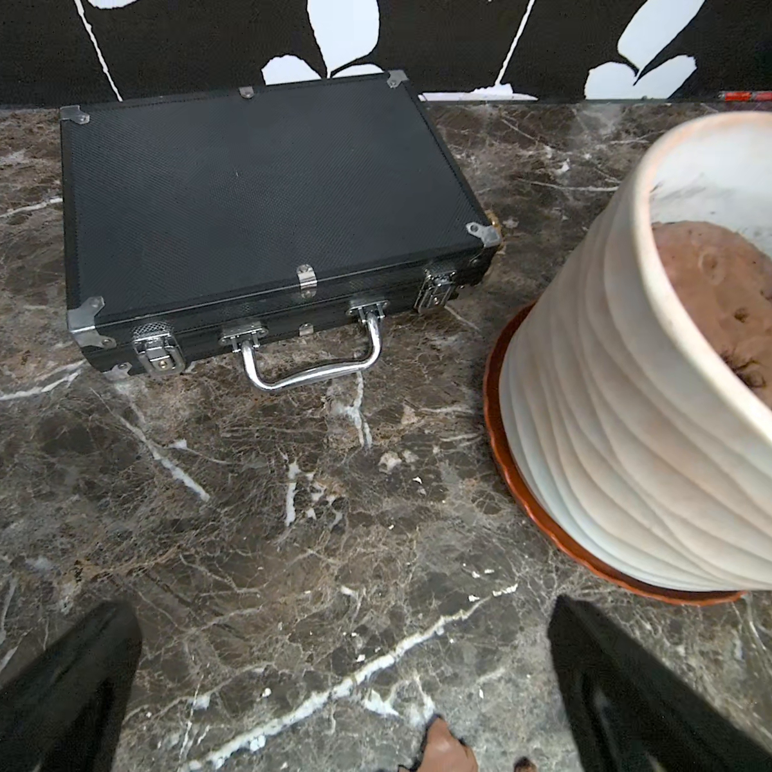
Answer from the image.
Query: In the image from the wrist camera, what shift lines the gripper up on the black case at [269, 210]? A rough figure will do. Use a full sentence.
Result: The horizontal and vertical correction to target the black case at [269, 210] is 5cm left and 5cm up.
